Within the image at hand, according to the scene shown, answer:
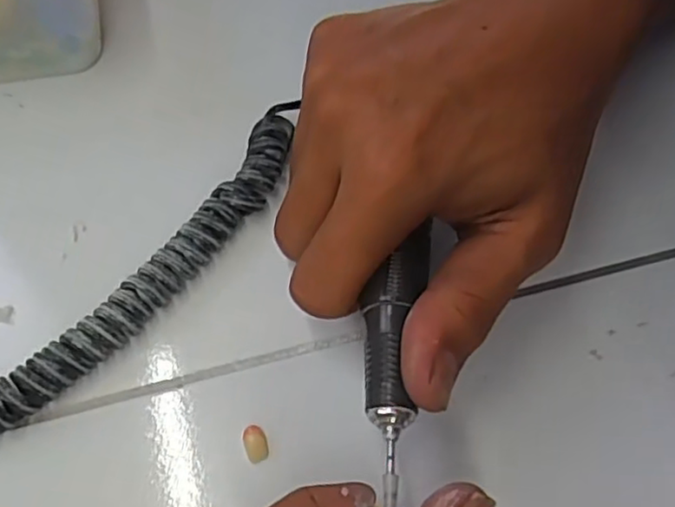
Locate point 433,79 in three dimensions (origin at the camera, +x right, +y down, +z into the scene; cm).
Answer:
(2.9, -5.3, 20.3)

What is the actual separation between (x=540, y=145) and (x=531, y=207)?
0.019 m

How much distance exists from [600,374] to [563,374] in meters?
0.014

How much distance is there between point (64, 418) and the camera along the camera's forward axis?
230 mm

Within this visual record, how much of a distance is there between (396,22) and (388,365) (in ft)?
0.380

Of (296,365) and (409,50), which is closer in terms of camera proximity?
(409,50)

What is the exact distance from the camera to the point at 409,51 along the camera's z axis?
0.697 feet

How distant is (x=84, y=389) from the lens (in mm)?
235

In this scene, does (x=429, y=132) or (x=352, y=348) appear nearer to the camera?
(x=429, y=132)

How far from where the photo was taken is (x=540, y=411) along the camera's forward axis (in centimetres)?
23.8

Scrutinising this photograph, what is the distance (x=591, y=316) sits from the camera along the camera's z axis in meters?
0.257

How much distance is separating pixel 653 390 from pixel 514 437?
58mm

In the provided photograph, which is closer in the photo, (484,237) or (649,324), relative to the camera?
(484,237)

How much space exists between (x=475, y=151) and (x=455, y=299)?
0.147 feet

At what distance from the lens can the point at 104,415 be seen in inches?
9.16

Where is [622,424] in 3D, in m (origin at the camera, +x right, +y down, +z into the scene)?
(0.102, 0.061, 0.238)

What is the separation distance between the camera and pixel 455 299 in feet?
0.658

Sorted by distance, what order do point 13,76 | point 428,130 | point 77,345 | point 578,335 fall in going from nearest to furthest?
point 428,130 < point 77,345 < point 578,335 < point 13,76

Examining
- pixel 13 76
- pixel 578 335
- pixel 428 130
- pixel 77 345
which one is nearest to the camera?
pixel 428 130

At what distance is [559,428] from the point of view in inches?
9.26

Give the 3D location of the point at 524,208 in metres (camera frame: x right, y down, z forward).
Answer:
(0.058, -0.014, 0.207)

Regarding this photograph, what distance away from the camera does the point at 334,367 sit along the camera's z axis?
0.242 metres

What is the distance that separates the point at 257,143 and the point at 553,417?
153 millimetres
